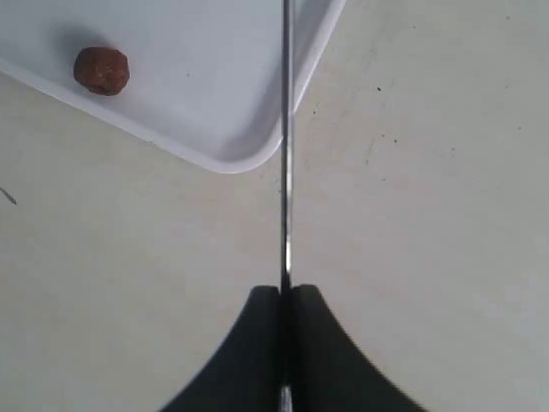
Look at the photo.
Estimate the distance from the camera to pixel (529, 277).
[1] 250 mm
[2] 177 mm
Answer: [1]
Pixel (168, 159) closer than 100 mm to the lens?
[1] Yes
[2] No
Answer: [2]
Does pixel (383, 125) appear deeper in the image than pixel (45, 327)?
[1] Yes
[2] No
Answer: [2]
how far away is pixel (224, 98) from the camera in this shot
[1] 124 mm
[2] 255 mm
Answer: [2]
What's the range from the camera to pixel (481, 138)?
[1] 501 mm
[2] 240 mm
Answer: [2]
depth from camera for pixel (37, 87)
[1] 85 mm
[2] 264 mm
[3] 150 mm
Answer: [2]
Pixel (37, 87) to pixel (529, 277), how far?
[1] 125 mm
[2] 57 mm
[3] 274 mm
Answer: [3]
